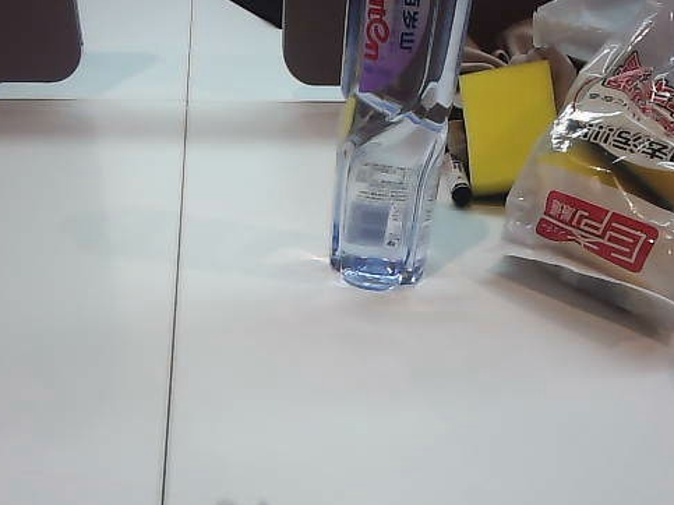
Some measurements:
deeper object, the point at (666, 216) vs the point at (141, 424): The point at (666, 216)
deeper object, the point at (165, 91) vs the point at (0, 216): The point at (165, 91)
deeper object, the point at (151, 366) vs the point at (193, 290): The point at (193, 290)
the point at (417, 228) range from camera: 37.3 centimeters
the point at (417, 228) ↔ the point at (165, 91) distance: 42.5 centimeters
